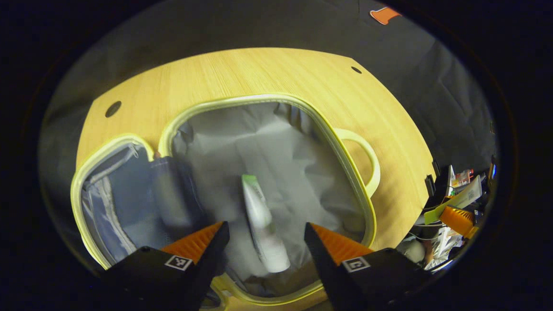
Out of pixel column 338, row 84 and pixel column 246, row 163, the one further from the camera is pixel column 338, row 84.
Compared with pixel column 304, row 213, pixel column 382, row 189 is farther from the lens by 71 mm.
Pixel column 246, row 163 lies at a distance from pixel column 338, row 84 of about 393 mm.
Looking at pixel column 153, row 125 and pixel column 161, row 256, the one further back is pixel column 153, row 125.
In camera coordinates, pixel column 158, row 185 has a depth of 127 mm.
